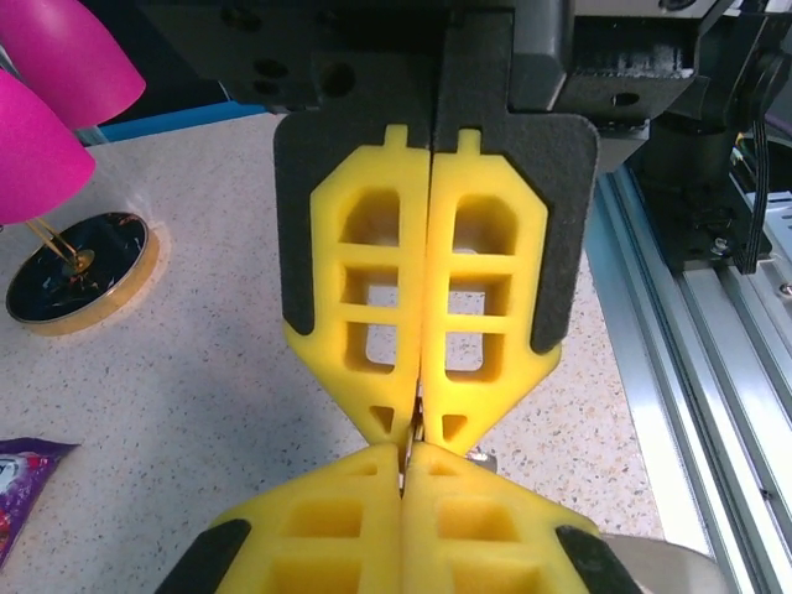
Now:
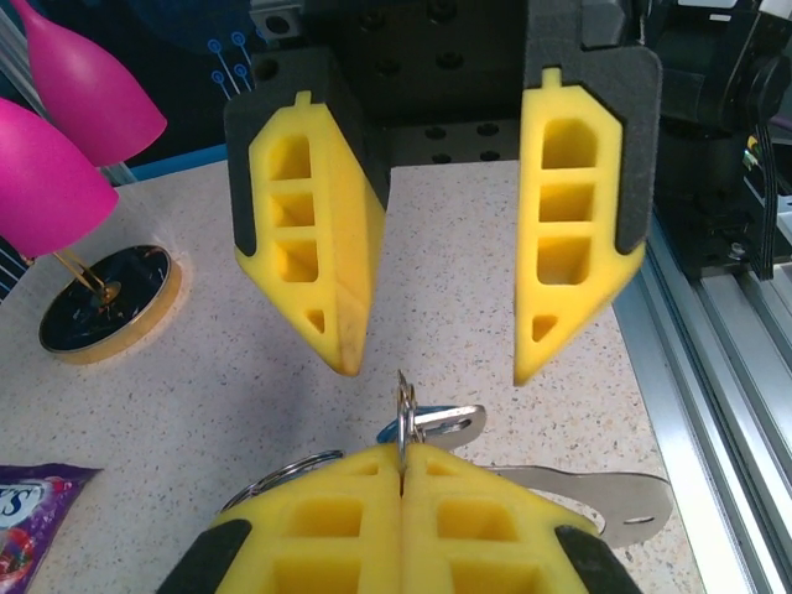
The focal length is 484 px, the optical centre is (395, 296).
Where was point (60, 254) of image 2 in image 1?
[29, 221]
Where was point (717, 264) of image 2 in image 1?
[699, 258]
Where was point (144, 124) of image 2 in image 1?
[121, 86]
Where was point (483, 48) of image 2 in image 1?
moved
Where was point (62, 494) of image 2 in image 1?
[38, 470]
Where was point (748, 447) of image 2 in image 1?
[720, 437]
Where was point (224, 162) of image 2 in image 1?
[203, 127]
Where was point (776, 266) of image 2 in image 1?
[758, 262]
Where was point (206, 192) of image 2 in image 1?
[183, 158]
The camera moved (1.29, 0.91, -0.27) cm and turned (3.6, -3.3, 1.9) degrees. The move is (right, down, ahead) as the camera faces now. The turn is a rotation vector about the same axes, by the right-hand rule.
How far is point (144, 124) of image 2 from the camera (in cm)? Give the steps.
In image 1: (121, 86)
Lens distortion: small
Without the rotation = (121, 86) rotated by (-3.6, 3.3, -1.9) degrees = (157, 135)
Shift in x = 157 - 144 = 13 px
Pixels from centre = 157 - 395 = -238 px
Depth = (focal length * move right - pixels from centre * move ahead) / shift = (484 * 1.29 - (-238) * (-0.27)) / 13 = (624.36 - 64.26) / 13 = 560.1 / 13 = 43.1 cm
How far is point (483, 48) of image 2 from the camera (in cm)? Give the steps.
In image 1: it moved, so can't triangulate
Depth by eye ≈ 11.5 cm
